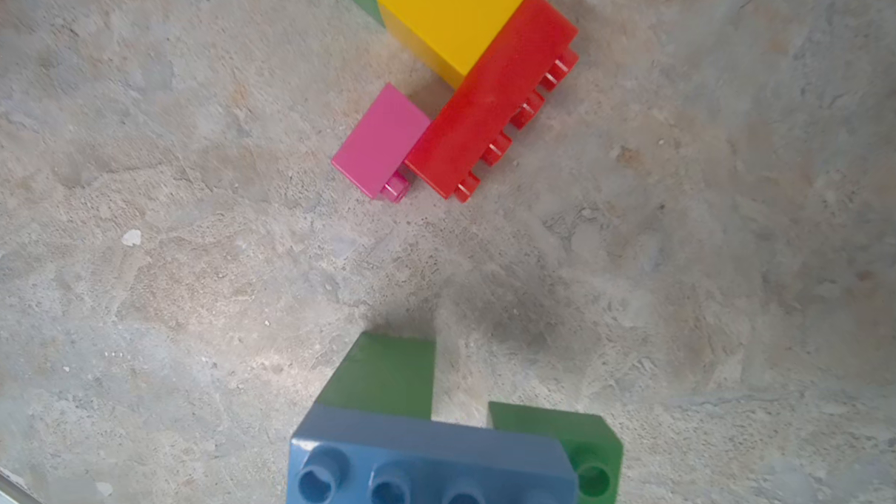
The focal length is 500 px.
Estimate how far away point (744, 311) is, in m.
0.188
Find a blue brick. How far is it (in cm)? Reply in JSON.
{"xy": [384, 474], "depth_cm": 10.2}
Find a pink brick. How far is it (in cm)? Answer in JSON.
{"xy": [369, 159], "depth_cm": 17.0}
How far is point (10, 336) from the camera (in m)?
0.230
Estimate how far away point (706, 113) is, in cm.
18.3
